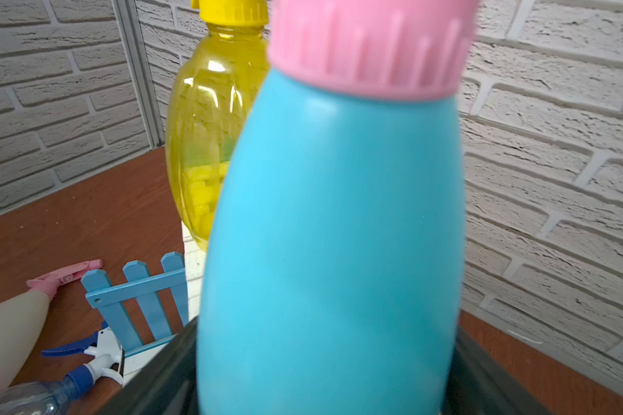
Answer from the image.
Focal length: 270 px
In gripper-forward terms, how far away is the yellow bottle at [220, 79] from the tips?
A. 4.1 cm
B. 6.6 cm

B.

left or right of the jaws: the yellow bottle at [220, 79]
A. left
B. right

A.

